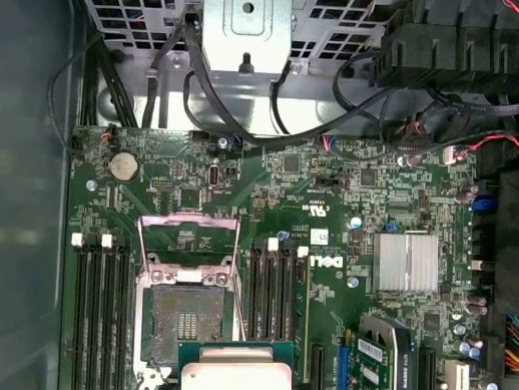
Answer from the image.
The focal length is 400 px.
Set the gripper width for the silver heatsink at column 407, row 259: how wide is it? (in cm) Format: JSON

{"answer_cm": 4.7}

